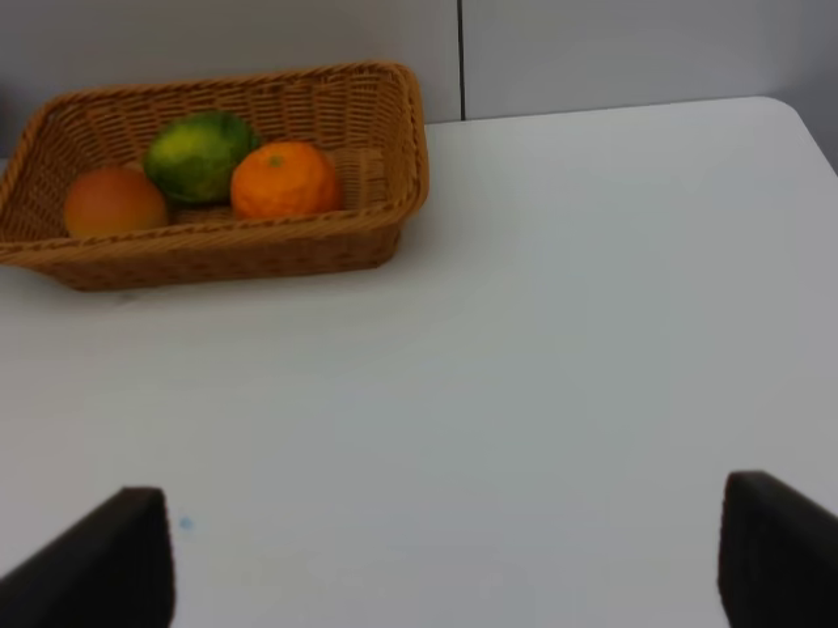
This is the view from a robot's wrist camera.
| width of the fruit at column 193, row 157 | 0.060 meters. |
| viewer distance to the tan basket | 0.616 meters. |
